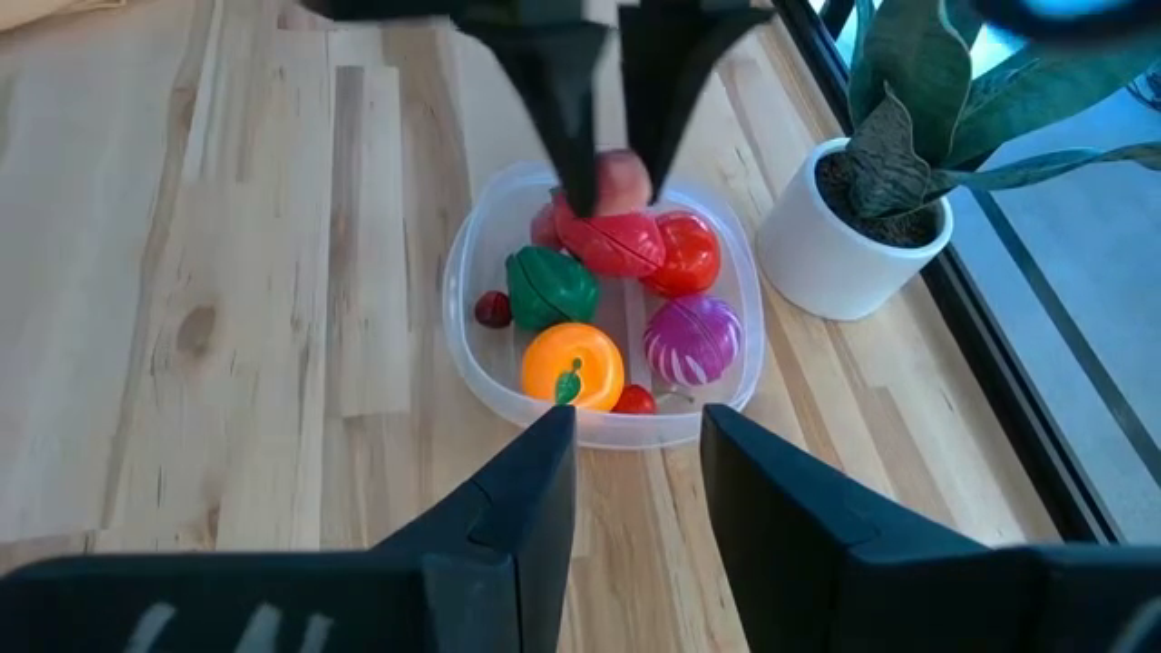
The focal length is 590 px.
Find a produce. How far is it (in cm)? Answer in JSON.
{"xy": [695, 327], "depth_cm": 31.8}
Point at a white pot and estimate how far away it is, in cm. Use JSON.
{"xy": [831, 271], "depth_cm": 36.6}
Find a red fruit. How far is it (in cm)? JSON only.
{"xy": [494, 307], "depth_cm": 33.4}
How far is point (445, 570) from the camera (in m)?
0.039
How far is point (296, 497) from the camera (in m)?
0.283
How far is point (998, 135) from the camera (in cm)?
29.8
